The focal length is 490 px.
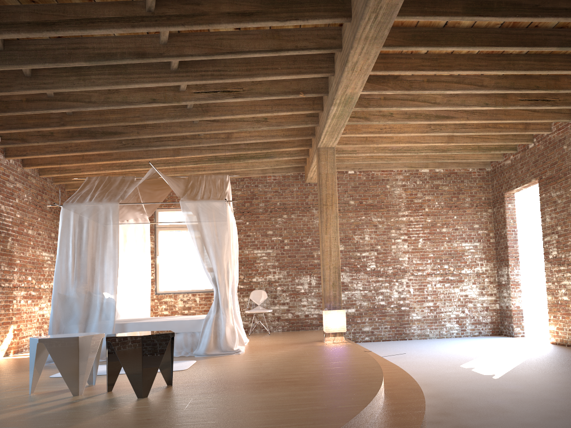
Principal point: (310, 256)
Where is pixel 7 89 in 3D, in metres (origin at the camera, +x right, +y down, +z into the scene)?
(-3.40, -1.87, 5.51)

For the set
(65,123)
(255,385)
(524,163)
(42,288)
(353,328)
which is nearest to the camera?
(255,385)

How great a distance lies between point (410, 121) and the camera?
774cm

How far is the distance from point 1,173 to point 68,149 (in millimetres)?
1049

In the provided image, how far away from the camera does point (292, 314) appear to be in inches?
406

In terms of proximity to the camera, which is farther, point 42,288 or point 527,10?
point 42,288

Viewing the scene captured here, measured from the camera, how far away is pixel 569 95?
7382 millimetres

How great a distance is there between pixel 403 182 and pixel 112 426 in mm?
8795

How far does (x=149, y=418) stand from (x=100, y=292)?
152 inches

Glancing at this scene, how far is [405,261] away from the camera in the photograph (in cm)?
1061

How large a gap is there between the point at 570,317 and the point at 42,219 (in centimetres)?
943

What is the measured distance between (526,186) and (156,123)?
7025 mm

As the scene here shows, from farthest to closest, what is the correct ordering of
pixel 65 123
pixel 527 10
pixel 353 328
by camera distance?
pixel 353 328 > pixel 65 123 > pixel 527 10

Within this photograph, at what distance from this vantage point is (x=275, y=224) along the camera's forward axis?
10.4m

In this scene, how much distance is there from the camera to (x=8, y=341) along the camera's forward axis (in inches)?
301

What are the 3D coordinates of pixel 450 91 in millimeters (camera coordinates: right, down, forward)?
(1882, -2216, 6608)

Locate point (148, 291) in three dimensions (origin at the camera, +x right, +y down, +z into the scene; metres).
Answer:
(-2.78, 0.60, 8.46)

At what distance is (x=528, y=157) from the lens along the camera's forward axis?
933 centimetres

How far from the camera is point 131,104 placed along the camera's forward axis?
6.20 meters

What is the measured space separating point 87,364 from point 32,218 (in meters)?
5.53

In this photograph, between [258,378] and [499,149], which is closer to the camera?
[258,378]

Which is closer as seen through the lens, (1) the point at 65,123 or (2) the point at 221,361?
(2) the point at 221,361

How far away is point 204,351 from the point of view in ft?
21.2
